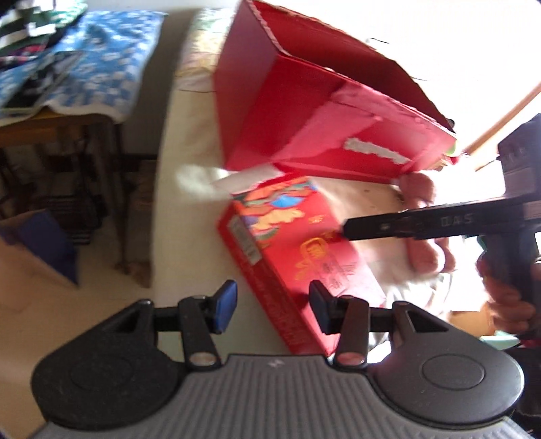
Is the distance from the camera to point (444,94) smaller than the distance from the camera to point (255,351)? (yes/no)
No.
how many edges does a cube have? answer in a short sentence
a cube has 12 edges.
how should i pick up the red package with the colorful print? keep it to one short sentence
grip it gently across its sides so the packaging doesn't get crushed.
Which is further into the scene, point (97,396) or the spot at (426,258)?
spot at (426,258)
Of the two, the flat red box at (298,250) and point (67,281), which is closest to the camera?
flat red box at (298,250)
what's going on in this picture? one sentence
a black gripper reaches toward a red printed package on a light surface, with a bigger red box behind it and a hand holding another black device on the right.
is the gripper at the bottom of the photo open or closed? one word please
open
